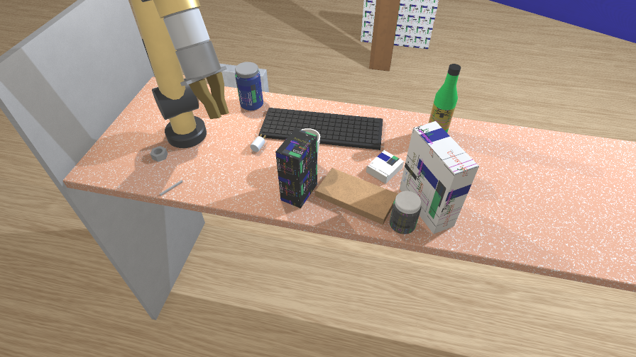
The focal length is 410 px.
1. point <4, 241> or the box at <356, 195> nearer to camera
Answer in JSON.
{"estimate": "box at <356, 195>"}
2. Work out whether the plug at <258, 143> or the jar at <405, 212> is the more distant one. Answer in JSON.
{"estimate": "plug"}
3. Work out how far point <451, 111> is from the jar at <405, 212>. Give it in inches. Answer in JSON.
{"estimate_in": 14.8}
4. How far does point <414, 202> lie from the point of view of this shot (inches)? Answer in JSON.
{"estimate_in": 36.5}
